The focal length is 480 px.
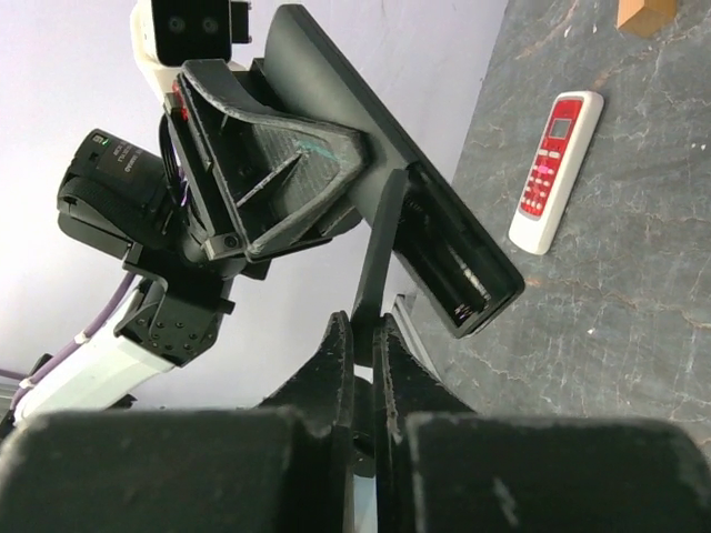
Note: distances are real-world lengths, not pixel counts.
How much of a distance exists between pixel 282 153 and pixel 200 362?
0.657 metres

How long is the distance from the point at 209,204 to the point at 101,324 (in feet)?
0.708

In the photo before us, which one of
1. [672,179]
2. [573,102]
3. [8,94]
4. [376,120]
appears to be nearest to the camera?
[376,120]

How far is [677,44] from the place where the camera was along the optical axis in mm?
298

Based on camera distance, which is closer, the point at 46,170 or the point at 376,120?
the point at 376,120

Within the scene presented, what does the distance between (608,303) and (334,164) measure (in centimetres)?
22.8

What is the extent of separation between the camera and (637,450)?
0.104 ft

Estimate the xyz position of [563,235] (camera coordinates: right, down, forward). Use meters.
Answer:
(0.166, -0.024, 0.376)

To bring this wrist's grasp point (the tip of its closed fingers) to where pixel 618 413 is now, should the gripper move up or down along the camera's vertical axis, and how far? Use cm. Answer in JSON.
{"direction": "down", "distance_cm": 7.2}

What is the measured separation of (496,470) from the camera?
0.031m

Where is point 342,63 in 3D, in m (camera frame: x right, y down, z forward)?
(-0.005, -0.076, 0.181)

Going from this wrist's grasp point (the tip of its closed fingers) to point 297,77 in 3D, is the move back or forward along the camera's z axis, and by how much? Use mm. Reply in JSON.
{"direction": "forward", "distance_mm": 46}

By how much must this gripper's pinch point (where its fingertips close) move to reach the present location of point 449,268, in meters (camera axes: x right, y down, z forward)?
(0.028, -0.017, 0.012)

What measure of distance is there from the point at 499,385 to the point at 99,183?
13.71 inches

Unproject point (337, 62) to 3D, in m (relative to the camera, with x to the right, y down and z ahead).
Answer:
(-0.007, -0.077, 0.181)

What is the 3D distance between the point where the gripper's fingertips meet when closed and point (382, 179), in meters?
0.054

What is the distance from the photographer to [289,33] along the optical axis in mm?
193

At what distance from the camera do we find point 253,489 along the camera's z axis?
0.031 metres

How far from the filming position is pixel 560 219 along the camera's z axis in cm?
38.5

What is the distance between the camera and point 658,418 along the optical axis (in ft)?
0.840

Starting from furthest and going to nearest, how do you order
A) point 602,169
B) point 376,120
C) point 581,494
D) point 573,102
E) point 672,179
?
point 573,102, point 602,169, point 672,179, point 376,120, point 581,494

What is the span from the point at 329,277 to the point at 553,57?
17.66 inches

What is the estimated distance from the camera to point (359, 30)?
659 millimetres

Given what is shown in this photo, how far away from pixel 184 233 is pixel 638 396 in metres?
0.292

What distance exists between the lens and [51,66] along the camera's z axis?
0.635 meters

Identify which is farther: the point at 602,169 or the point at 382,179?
the point at 602,169
